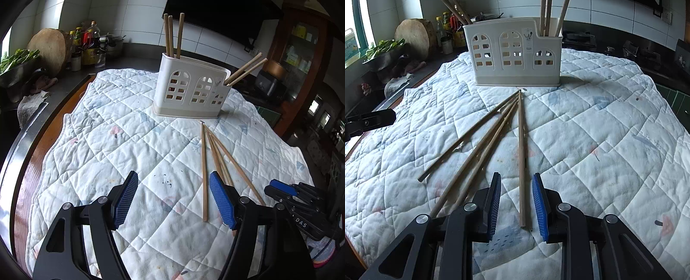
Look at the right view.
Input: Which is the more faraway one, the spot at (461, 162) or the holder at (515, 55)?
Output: The holder at (515, 55), it's more distant.
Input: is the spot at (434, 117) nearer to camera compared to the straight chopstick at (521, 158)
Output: no
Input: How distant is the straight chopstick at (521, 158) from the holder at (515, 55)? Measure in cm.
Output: The distance is about 20.4 centimetres.
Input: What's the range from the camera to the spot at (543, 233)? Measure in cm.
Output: I'd say 7.0 centimetres.
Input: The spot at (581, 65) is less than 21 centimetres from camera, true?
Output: no
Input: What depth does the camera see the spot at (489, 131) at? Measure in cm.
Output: 22.1 centimetres.
